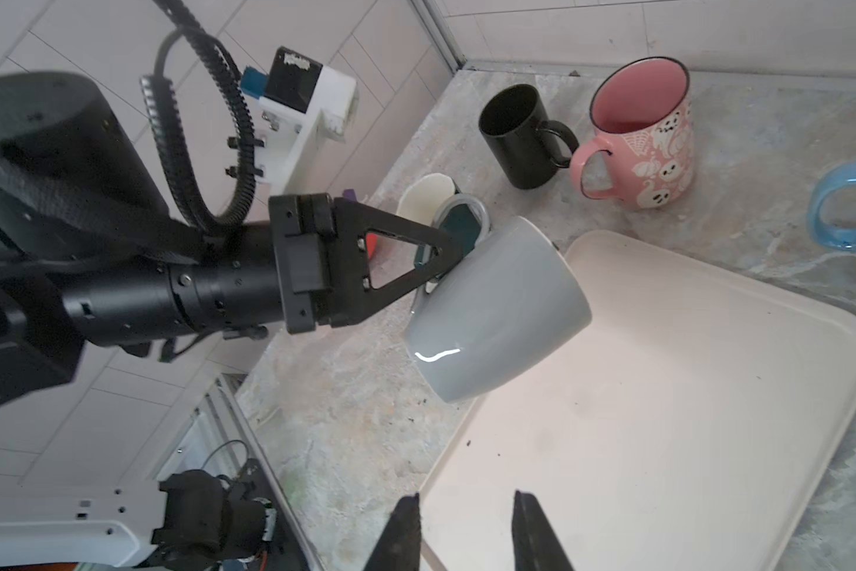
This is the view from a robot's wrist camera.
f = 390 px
**Question:** How far forward, along the gripper's axis, is the beige tray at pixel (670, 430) from the tips of the jaws? Round it. Reply in plain English.
**Answer:** I'd say 0.20 m.

**Question:** Would you need to slide right to line up with the beige tray? Yes or no?
**Answer:** yes

